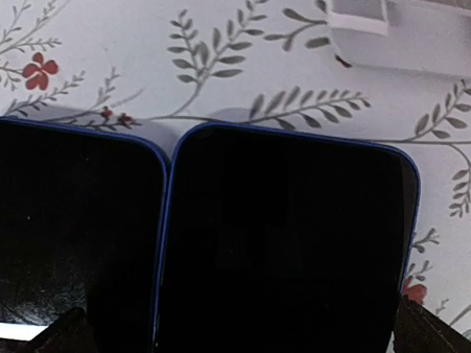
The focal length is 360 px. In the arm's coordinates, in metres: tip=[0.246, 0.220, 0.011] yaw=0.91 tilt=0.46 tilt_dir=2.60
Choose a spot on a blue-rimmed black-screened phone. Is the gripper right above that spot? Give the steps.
Blue-rimmed black-screened phone: at (284, 253)
Spot straight below the gripper: (243, 326)
Offset right in the picture ~ 0.013 m
Offset up in the picture ~ 0.023 m
Picture right, in the arm's axes = (cos(yaw), sin(yaw)) = (cos(0.91), sin(0.91)) = (0.614, 0.790)
Picture up, in the arm's axes = (-sin(yaw), cos(yaw)) = (-0.790, 0.614)
Move = offset right * picture right + offset up * picture up = 0.013 * (0.614, 0.790) + 0.023 * (-0.790, 0.614) = (-0.010, 0.024) m
New position = tip + move = (0.246, 0.220) + (-0.010, 0.024) = (0.236, 0.244) m
Distance to move = sqrt((-0.010)**2 + 0.024**2) = 0.026 m
Lined up (within 0.02 m)? 0.026 >= 0.02, so no
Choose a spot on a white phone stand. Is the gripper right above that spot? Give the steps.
White phone stand: at (415, 24)
Spot straight below the gripper: (243, 326)
Offset right in the picture ~ 0.054 m
Offset up in the picture ~ 0.088 m
Picture right, in the arm's axes = (cos(yaw), sin(yaw)) = (cos(0.91), sin(0.91)) = (0.614, 0.790)
Picture up, in the arm's axes = (-sin(yaw), cos(yaw)) = (-0.790, 0.614)
Move = offset right * picture right + offset up * picture up = 0.054 * (0.614, 0.790) + 0.088 * (-0.790, 0.614) = (-0.036, 0.097) m
New position = tip + move = (0.246, 0.220) + (-0.036, 0.097) = (0.210, 0.317) m
Distance to move = sqrt((-0.036)**2 + 0.097**2) = 0.103 m
Lined up (within 0.02 m)? 0.103 >= 0.02, so no
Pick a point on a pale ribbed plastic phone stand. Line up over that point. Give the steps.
Pale ribbed plastic phone stand: at (436, 34)
Spot straight below the gripper: (243, 326)
Offset right in the picture ~ 0.061 m
Offset up in the picture ~ 0.085 m
Picture right, in the arm's axes = (cos(yaw), sin(yaw)) = (cos(0.91), sin(0.91)) = (0.614, 0.790)
Picture up, in the arm's axes = (-sin(yaw), cos(yaw)) = (-0.790, 0.614)
Move = offset right * picture right + offset up * picture up = 0.061 * (0.614, 0.790) + 0.085 * (-0.790, 0.614) = (-0.030, 0.100) m
New position = tip + move = (0.246, 0.220) + (-0.030, 0.100) = (0.216, 0.320) m
Distance to move = sqrt((-0.030)**2 + 0.100**2) = 0.104 m
Lined up to begin with (within 0.02 m)? 0.104 >= 0.02, so no
